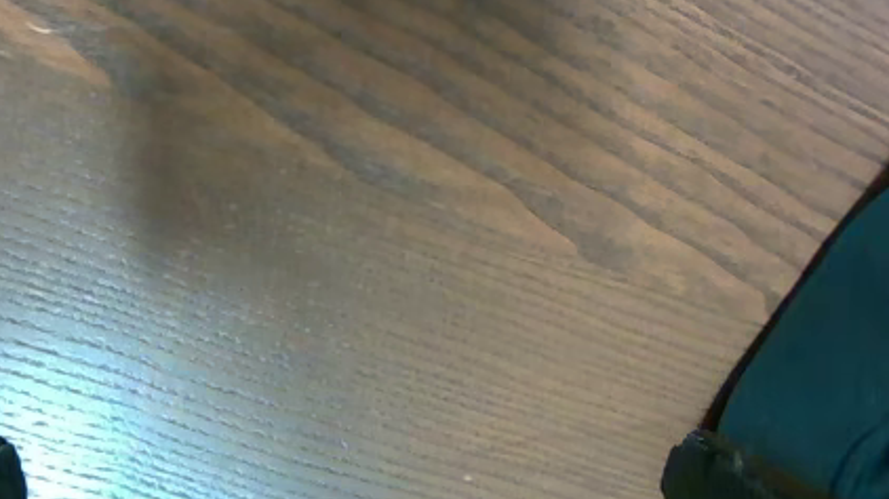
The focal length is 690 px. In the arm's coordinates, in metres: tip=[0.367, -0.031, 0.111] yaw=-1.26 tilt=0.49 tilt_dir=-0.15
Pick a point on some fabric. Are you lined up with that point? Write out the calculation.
Fabric: pixel (873, 405)
Where the gripper would land: (251, 330)
Error right in the picture: about 0.235 m
Error up in the picture: about -0.033 m
Picture right, in the arm's axes = (cos(yaw), sin(yaw)) = (cos(-1.26), sin(-1.26)) = (0.306, -0.952)
Picture up, in the arm's axes = (-sin(yaw), cos(yaw)) = (0.952, 0.306)
Move = error right * picture right + error up * picture up = 0.235 * (0.306, -0.952) + (-0.033) * (0.952, 0.306) = (0.040, -0.234) m
New position = tip + move = (0.367, -0.031) + (0.040, -0.234) = (0.407, -0.265) m
Length of the move = sqrt(0.040^2 + (-0.234)^2) = 0.237 m
Lined up (within 0.02 m)? 0.237 >= 0.02, so no
